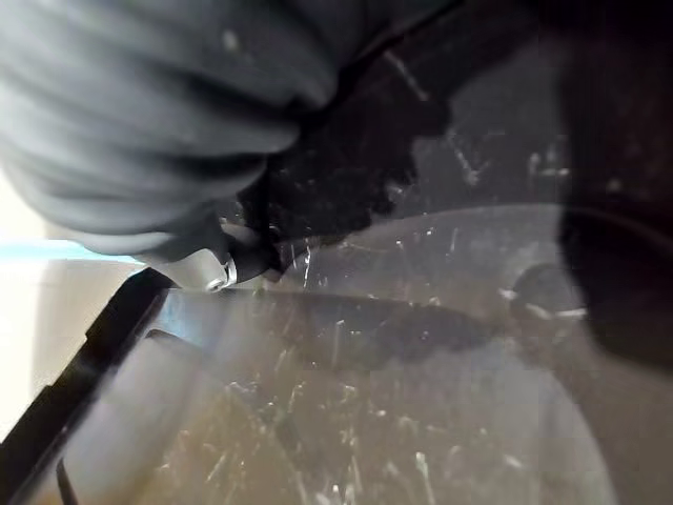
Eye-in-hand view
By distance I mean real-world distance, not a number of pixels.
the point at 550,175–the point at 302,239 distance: 8cm
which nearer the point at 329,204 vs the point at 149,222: The point at 149,222
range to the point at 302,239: 11cm
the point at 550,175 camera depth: 10cm
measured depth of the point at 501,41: 9cm
